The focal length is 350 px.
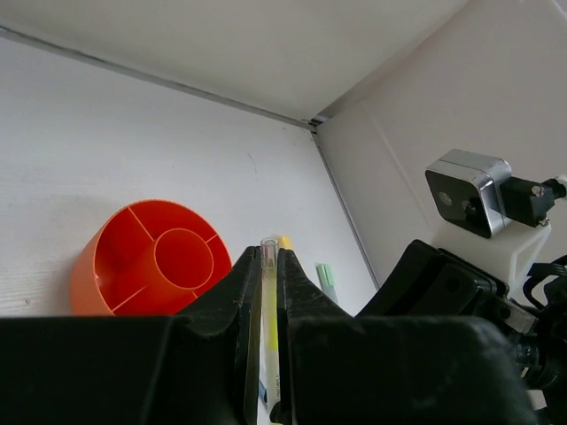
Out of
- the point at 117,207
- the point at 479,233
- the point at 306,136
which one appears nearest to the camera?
the point at 479,233

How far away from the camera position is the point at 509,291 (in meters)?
0.180

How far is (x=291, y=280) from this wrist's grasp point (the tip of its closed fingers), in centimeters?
4.7

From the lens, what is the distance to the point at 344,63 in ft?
2.416

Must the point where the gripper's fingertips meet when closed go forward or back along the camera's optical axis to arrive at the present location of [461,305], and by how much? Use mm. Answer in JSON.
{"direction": "forward", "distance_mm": 23}

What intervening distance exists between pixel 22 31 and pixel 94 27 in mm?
85

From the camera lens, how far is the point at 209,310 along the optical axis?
3.18 inches

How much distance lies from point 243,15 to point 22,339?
0.605 m

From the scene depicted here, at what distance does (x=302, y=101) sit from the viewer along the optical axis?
2.699 ft

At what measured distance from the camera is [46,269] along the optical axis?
34.5cm

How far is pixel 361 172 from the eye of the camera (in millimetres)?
899

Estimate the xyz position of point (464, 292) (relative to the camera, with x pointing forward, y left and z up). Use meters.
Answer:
(0.173, -0.090, -0.038)

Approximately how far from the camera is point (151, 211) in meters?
0.362

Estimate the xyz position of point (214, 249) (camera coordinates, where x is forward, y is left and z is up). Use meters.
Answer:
(0.392, 0.080, -0.036)

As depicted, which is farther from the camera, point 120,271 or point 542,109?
point 542,109

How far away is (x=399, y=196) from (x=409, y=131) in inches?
6.12

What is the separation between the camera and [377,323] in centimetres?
3.4

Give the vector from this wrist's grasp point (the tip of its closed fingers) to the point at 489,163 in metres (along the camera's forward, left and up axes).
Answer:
(0.031, -0.112, 0.045)

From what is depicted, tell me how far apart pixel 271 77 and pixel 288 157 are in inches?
6.65

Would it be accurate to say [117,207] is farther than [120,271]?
Yes

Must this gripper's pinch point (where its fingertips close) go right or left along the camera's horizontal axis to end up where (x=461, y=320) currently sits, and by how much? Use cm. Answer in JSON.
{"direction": "right", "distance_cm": 2.3}

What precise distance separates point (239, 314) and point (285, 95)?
760 millimetres

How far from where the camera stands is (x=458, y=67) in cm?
74.6

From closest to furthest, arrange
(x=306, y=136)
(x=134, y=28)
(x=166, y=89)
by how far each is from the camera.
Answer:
(x=134, y=28), (x=166, y=89), (x=306, y=136)

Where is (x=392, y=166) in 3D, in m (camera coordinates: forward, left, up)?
(0.850, -0.262, 0.126)

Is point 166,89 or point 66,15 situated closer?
point 66,15

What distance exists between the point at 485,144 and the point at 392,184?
0.705ft
